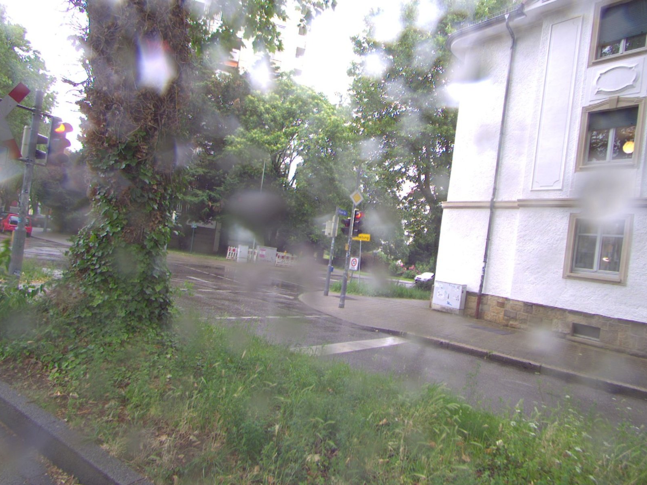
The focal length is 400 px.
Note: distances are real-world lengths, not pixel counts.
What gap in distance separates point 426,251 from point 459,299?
54713 millimetres

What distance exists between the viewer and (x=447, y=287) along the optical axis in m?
13.8

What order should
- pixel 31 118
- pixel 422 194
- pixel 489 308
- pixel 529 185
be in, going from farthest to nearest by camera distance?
pixel 422 194, pixel 489 308, pixel 529 185, pixel 31 118

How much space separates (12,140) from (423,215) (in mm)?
17809

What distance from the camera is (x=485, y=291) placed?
43.0 ft

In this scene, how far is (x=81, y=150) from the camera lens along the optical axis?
3557cm

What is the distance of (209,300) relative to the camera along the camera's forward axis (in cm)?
1034

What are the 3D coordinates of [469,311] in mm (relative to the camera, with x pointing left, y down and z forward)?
(-5028, 2293, 13426)

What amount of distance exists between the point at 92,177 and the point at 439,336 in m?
32.0

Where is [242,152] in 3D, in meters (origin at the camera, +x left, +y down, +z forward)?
(6.43, -6.96, 32.69)

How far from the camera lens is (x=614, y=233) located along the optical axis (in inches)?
423

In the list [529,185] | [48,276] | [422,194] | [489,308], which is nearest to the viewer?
[48,276]

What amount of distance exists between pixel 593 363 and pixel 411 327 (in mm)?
4141

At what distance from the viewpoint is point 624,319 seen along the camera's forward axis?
9.73 meters

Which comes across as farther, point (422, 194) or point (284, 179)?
point (284, 179)

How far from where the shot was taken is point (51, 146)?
7.30m

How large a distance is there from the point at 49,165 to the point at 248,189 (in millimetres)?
27113

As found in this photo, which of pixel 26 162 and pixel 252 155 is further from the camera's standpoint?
pixel 252 155

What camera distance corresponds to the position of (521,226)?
12.1 m

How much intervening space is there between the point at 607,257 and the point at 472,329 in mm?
4310

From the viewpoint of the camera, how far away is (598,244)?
10640 millimetres

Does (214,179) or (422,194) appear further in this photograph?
(214,179)

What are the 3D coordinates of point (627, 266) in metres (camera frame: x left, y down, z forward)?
(-7.87, 0.60, 9.86)
